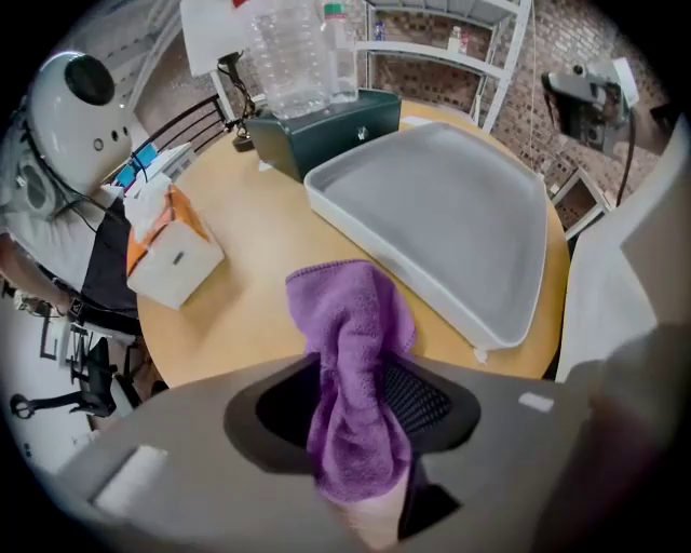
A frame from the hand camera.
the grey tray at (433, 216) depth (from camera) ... 6.3 inches
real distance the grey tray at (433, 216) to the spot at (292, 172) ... 7.6 inches
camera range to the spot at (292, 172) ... 7.9 inches
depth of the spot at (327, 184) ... 7.2 inches
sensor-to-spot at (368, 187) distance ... 7.1 inches
